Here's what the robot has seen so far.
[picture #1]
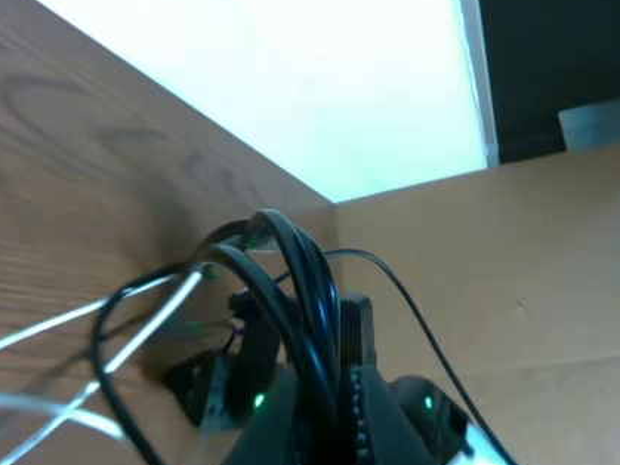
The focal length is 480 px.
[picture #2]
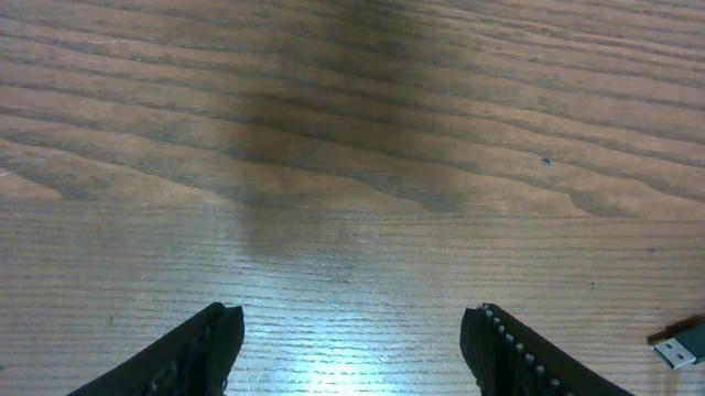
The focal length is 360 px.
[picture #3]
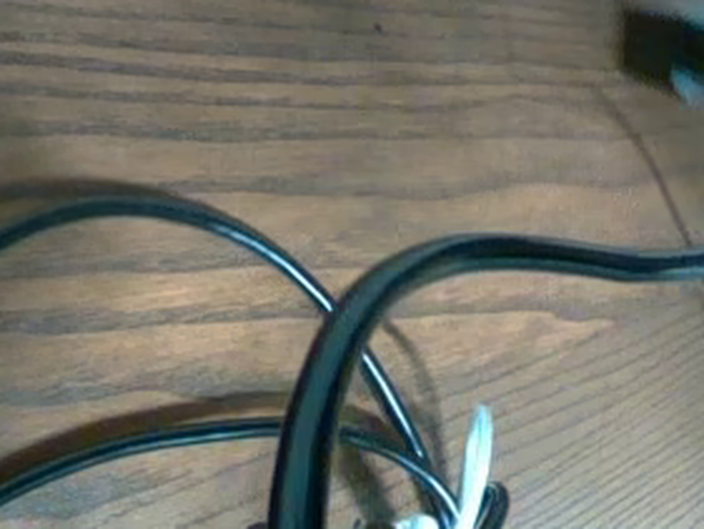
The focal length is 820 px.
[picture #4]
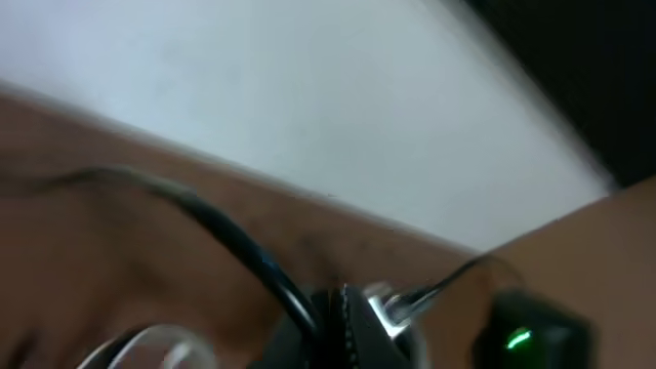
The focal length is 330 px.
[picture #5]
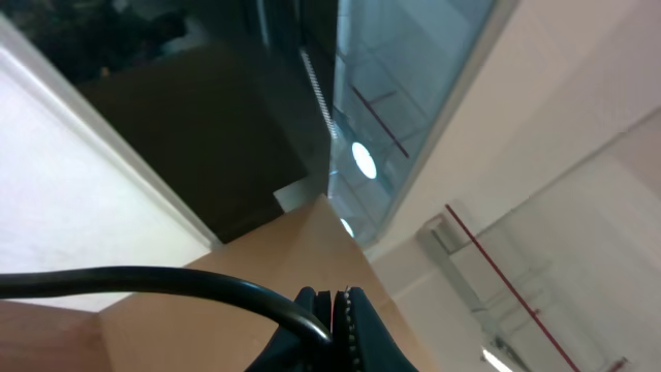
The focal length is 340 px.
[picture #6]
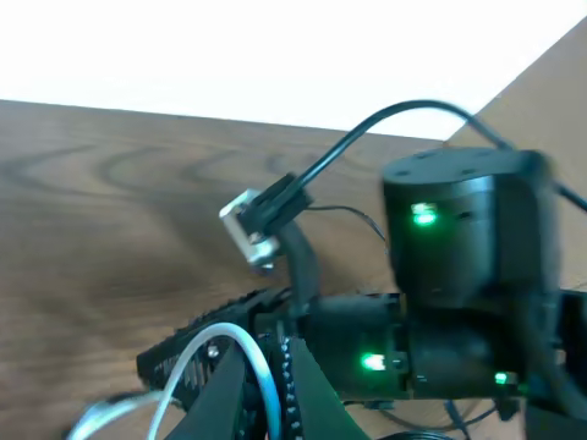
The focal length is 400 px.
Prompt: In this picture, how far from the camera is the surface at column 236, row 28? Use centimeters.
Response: 47.8 cm from the camera.

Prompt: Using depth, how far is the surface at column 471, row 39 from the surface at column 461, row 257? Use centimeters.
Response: Best guess: 64.9 cm.

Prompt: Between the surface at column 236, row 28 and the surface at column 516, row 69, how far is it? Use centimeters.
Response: ~63.0 cm

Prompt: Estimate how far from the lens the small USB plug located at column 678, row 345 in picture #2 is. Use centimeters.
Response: The camera is 18.9 cm from the small USB plug located at column 678, row 345 in picture #2.

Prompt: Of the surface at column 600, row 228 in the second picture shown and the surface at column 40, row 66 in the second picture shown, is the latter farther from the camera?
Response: No

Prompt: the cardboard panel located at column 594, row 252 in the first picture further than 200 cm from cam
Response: No

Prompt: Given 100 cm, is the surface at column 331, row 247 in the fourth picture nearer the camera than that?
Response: Yes

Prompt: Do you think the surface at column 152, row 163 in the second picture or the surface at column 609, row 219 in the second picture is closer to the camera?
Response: It's the surface at column 152, row 163 in the second picture.

